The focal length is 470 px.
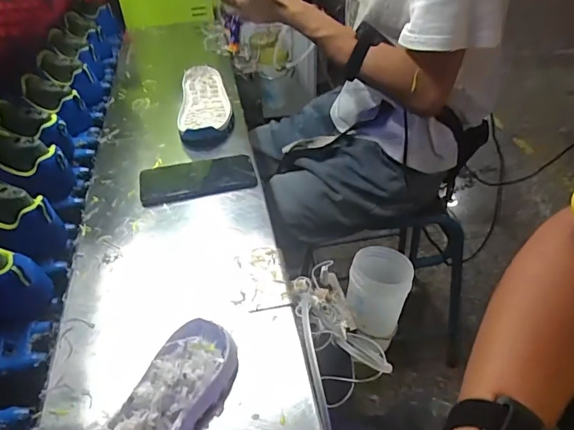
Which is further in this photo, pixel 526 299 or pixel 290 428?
pixel 290 428

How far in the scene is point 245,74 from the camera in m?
1.079

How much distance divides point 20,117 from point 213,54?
0.436m

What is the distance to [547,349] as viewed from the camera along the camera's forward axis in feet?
1.070

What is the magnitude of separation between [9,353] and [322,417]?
0.352m

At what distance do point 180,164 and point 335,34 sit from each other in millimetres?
292

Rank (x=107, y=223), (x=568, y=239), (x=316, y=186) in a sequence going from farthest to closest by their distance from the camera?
(x=316, y=186) → (x=107, y=223) → (x=568, y=239)

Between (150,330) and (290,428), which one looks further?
(150,330)

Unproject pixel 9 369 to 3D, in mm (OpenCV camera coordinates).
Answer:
(-292, 164, 492)

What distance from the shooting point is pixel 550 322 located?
0.341 meters

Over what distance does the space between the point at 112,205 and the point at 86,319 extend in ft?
0.621

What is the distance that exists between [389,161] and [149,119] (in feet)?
1.403

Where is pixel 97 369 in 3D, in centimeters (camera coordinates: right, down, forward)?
(-18.0, 14.7, 44.4)

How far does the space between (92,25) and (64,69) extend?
0.764ft

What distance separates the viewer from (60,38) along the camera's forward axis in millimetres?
1005

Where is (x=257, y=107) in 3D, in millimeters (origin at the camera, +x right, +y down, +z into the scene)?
(-73, -262, 1132)

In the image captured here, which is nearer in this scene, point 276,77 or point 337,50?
point 337,50

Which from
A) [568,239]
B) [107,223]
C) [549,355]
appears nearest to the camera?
[549,355]

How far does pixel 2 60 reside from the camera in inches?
44.08

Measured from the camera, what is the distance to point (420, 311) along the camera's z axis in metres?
1.407

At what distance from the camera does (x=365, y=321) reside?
562 millimetres

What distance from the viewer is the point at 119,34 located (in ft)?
4.107

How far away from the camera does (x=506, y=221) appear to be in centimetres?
157.1
